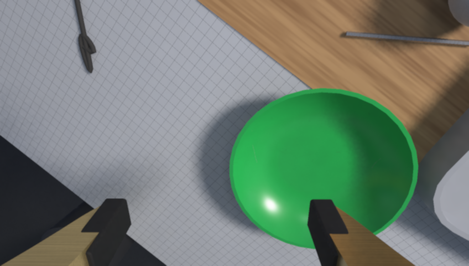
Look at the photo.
distance left right from fingers to the driver bit (metres)? Use a full sentence.
=> Compared with the fingertips, the driver bit sits off to the side by 0.127 meters to the right.
Test item: indicate whether the bowl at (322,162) is located left or right of the gripper. Use a full sentence.
=> To bring the tool in line with the bowl, nudge it right.
so is pixel (123,146) left of the tool tip or what
Return a boolean.
=> true
